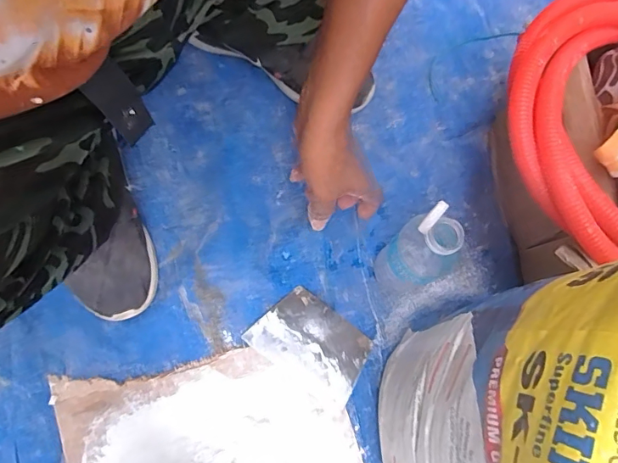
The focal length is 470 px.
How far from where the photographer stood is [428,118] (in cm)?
65.3

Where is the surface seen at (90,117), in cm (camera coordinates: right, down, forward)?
(-16.0, -8.4, 34.7)

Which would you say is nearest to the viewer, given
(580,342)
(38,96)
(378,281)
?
(580,342)

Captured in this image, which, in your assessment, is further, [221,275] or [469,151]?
[469,151]

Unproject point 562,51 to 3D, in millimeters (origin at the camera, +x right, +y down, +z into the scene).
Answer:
(226, -161, 422)

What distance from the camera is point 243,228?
0.594 metres

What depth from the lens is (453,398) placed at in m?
0.333

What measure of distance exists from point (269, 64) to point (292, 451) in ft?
1.544

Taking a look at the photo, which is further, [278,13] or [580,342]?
[278,13]

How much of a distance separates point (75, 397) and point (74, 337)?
0.238 ft

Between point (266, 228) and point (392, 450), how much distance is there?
29.7cm

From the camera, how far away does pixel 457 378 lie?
0.345 metres

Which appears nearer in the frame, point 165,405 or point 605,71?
point 605,71

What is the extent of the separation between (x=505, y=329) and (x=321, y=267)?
0.303 m

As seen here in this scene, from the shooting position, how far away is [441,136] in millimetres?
638

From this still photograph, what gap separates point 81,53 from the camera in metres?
0.274

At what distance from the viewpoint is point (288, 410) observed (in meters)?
0.563

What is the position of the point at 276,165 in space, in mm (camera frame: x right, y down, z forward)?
(-43, -87, 628)

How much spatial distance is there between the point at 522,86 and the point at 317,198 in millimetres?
206

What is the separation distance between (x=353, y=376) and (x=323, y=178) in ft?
0.891

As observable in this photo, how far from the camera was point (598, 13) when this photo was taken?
1.463ft

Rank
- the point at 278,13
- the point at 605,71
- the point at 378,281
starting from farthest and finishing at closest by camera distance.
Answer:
the point at 378,281 → the point at 278,13 → the point at 605,71

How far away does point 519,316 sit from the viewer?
30.8 cm
